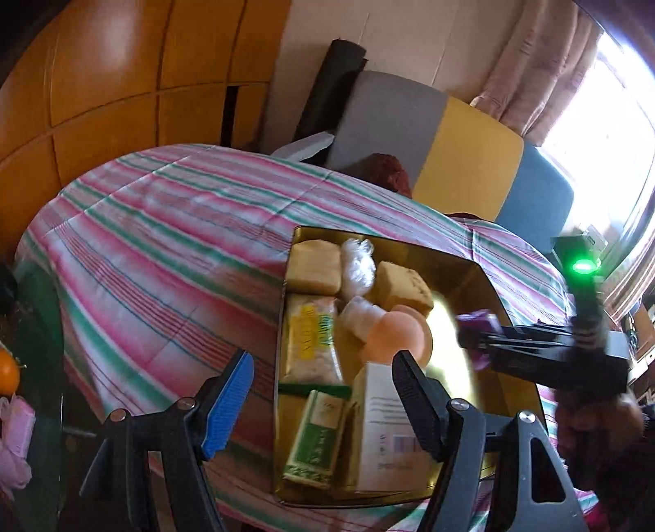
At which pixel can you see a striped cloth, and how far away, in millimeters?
(164,229), 310 millimeters

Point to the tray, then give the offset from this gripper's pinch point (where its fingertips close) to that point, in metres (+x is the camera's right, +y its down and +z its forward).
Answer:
[463, 266], offset (0.210, -0.063, 0.203)

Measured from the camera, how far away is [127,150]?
0.523 metres

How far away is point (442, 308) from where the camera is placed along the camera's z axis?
323 millimetres

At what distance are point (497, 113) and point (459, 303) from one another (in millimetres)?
1102

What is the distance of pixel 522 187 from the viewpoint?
75.1 cm

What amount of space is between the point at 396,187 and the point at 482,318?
736mm

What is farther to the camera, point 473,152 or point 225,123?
point 225,123

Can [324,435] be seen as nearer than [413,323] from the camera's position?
Yes

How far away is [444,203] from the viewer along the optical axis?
909mm

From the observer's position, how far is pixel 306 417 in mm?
162

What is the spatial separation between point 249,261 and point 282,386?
0.550 ft

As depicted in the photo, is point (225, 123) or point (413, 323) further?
point (225, 123)

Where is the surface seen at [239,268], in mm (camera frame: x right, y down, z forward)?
(-100, -20, 294)

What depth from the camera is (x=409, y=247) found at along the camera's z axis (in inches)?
12.47

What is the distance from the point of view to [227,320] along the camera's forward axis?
0.792 ft

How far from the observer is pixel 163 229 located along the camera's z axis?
1.015ft

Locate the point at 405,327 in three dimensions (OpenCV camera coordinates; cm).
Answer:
(7.7, 3.9, 22.3)

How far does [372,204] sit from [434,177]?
59.3 cm

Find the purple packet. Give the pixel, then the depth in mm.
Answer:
(477, 321), 210 mm
